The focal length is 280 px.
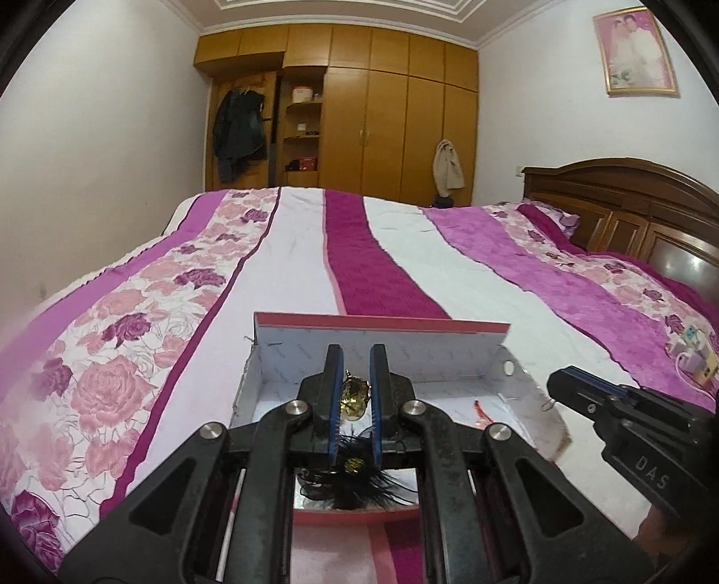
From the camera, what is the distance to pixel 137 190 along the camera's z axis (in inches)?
58.38

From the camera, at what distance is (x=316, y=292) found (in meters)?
0.495

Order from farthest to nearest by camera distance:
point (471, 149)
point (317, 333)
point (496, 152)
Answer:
1. point (471, 149)
2. point (496, 152)
3. point (317, 333)

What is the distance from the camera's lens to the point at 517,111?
170.3 cm

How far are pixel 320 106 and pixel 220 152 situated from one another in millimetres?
1175

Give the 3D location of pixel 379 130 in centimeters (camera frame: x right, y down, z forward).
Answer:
(19.7, -150.1, 225.5)

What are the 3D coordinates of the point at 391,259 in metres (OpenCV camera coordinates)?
(0.085, -0.087, 0.733)

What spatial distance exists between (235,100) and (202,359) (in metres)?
3.066

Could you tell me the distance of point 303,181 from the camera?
8.289ft

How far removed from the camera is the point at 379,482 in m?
0.155

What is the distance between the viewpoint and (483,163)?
233.1 centimetres

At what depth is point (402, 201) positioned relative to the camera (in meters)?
2.554

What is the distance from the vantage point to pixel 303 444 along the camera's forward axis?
2.69 inches

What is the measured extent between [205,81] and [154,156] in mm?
1308

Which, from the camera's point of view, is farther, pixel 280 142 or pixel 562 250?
pixel 280 142

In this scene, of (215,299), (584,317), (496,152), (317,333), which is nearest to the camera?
(317,333)

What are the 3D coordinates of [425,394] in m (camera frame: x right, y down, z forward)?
(0.072, 0.112, 0.283)

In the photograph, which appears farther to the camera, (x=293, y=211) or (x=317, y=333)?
(x=293, y=211)

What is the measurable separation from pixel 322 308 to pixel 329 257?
28.8 centimetres

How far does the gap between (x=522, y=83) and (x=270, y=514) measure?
8.958ft

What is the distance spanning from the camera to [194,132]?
2189mm

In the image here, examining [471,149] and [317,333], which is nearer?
[317,333]

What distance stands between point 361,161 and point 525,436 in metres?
2.537
